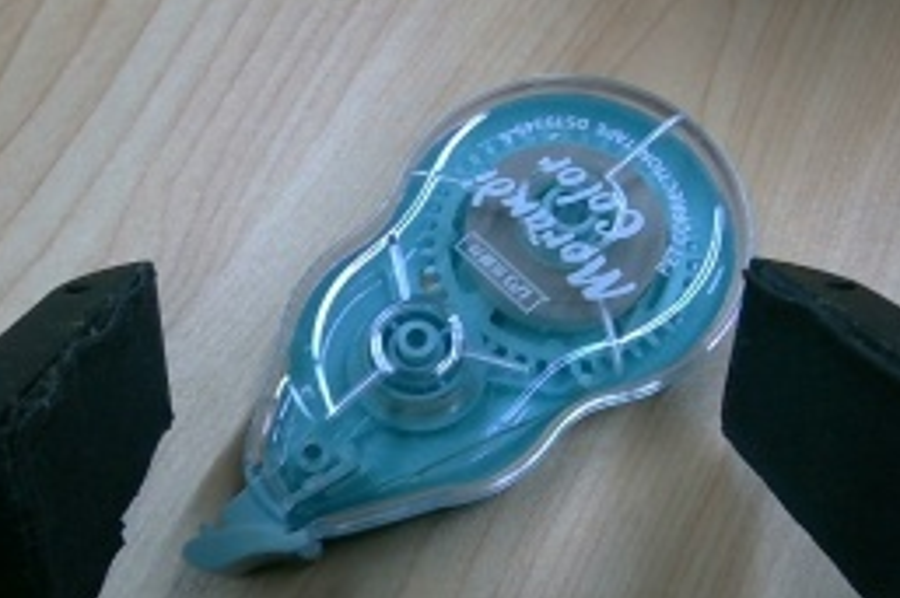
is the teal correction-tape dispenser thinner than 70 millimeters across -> Yes
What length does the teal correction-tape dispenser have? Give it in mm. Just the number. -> 82
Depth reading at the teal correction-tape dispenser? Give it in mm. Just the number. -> 105
